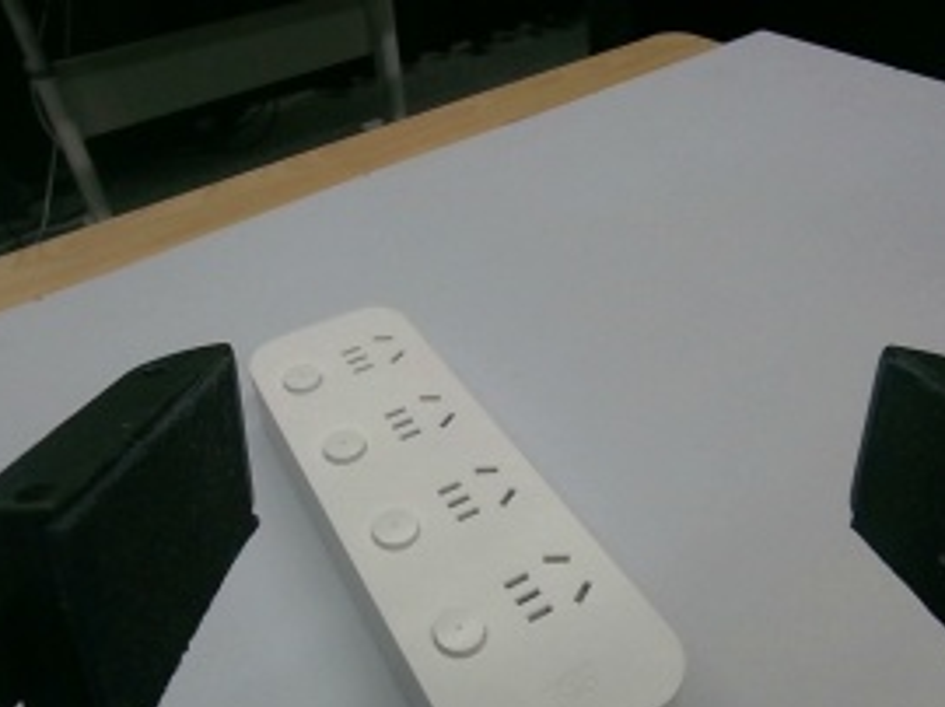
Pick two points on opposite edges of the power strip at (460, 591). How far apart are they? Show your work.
Physical size: about 7.0 cm
Endpoints: (380, 632), (587, 528)
Apparent size = sqrt((587 - 380)^2 + (632 - 528)^2) = 232 px
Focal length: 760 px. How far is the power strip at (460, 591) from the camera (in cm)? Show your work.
Distance from the camera = focal length * physical size / apparent size = 760 * 7.0 / 232 = 22.9 cm
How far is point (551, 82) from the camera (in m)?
0.646
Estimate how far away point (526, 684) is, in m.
0.201
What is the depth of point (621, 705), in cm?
19.6
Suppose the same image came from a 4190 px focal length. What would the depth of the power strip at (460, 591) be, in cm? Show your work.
Distance from the camera = focal length * physical size / apparent size = 4190 * 7.0 / 232 = 126.4 cm
